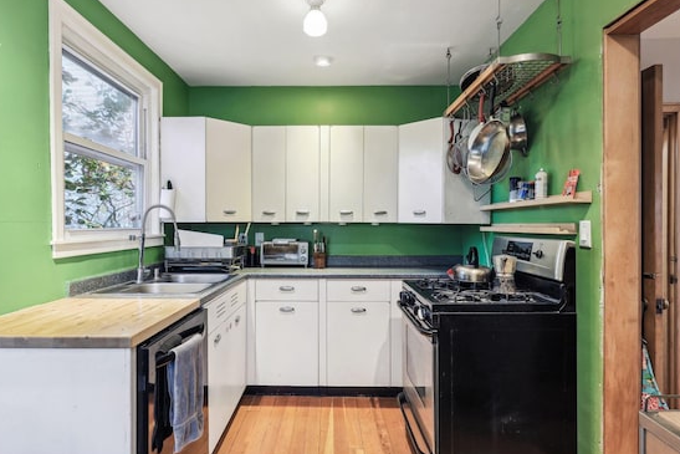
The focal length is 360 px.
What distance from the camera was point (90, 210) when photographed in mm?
1943

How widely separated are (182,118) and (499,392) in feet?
8.67

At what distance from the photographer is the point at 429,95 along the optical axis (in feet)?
10.4

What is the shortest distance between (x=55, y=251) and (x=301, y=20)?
5.93ft

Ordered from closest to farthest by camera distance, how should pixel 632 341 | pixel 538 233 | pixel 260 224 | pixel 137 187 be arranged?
pixel 632 341
pixel 538 233
pixel 137 187
pixel 260 224

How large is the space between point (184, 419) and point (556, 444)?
1616mm

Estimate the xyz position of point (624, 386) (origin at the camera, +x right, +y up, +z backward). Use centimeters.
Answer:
(120, -67, -161)

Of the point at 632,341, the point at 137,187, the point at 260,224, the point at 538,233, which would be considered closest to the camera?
the point at 632,341

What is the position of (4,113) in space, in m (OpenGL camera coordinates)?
(-1.33, 0.45, -1.33)

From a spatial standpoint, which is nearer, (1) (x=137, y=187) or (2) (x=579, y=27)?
(2) (x=579, y=27)

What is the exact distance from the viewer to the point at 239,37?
90.1 inches

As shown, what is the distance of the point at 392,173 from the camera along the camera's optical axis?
292cm

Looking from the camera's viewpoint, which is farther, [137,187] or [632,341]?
[137,187]

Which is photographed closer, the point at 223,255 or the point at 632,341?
the point at 632,341

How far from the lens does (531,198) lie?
82.2 inches

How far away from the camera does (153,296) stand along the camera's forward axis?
5.41ft

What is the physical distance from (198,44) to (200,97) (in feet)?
2.64

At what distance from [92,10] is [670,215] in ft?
11.9

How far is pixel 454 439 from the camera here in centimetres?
164

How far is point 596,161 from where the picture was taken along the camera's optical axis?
1.65 metres

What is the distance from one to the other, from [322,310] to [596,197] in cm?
176

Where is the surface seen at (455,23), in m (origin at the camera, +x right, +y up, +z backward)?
(0.70, 1.25, -2.20)

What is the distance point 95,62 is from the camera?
192cm
